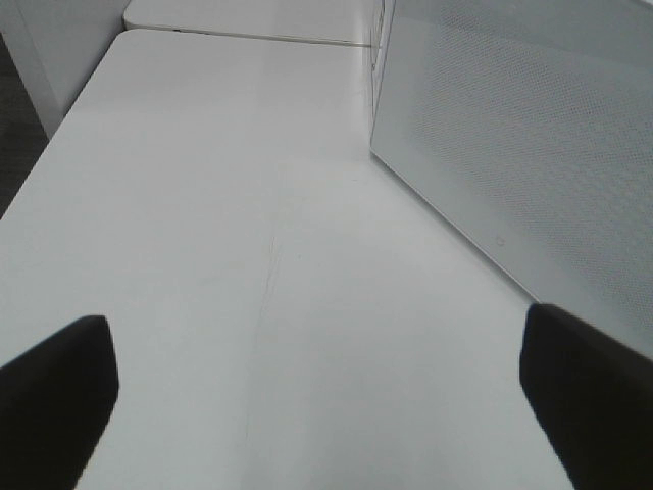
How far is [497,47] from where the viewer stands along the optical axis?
0.377 meters

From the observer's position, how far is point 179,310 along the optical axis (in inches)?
16.71

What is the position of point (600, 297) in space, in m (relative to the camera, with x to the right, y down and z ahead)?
(0.207, 0.056, 0.382)

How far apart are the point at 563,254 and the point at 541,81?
13.6 cm

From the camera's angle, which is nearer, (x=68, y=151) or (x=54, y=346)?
(x=54, y=346)

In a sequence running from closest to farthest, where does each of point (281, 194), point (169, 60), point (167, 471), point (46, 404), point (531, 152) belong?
point (46, 404)
point (167, 471)
point (531, 152)
point (281, 194)
point (169, 60)

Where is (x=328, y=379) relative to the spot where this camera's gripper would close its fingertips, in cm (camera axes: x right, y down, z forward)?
(0.3, 8.9, 27.0)

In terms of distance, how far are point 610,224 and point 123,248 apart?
39.9 centimetres

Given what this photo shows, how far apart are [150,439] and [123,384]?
49mm

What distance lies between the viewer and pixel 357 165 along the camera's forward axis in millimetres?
565

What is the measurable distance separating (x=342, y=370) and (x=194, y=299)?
14.0cm

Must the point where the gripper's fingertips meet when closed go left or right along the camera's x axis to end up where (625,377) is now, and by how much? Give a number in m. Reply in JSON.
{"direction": "right", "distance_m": 0.051}

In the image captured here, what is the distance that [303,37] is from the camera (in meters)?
0.752

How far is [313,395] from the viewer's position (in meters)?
0.381

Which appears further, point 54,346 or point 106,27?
point 106,27

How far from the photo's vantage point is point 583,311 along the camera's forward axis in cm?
40.2

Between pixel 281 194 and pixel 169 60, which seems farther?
pixel 169 60

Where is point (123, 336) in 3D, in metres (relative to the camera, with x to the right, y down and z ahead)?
(-0.160, 0.091, 0.405)

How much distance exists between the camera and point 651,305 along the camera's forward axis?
1.136ft

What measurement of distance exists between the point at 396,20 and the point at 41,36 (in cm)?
38.2

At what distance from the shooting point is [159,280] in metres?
0.444

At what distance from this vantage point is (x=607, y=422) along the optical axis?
0.300 feet

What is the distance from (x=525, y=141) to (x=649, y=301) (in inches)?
5.51

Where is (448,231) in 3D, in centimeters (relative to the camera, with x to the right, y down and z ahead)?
(12.4, 0.9, 50.5)

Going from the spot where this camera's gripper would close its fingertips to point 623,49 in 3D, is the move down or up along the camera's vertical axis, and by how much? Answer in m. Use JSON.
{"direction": "up", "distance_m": 0.134}

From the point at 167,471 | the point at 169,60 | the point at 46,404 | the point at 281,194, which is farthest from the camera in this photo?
the point at 169,60

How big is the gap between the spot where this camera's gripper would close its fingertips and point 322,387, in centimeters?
28.1
